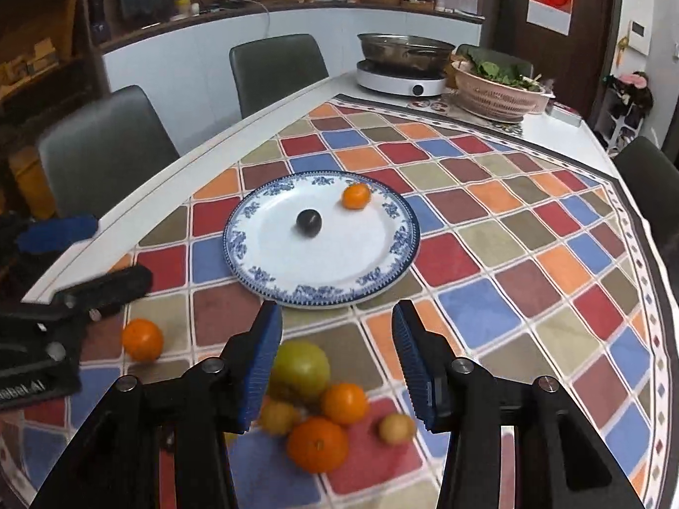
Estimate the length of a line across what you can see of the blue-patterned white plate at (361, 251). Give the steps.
Actual size: about 21.2 cm
Opposite edges: (223, 242), (419, 236)
Size in pixels = sqrt((419 - 223)^2 + (242 - 236)^2) = 196 px
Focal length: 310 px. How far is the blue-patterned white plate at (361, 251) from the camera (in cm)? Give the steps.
Distance from the camera = focal length * actual size / size in pixels = 310 * 21.2 / 196 = 33.5 cm
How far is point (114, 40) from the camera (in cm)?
59.2
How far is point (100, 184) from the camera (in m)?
0.61
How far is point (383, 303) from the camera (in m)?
0.27
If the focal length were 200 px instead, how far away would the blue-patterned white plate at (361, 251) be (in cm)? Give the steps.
Distance from the camera = focal length * actual size / size in pixels = 200 * 21.2 / 196 = 21.6 cm
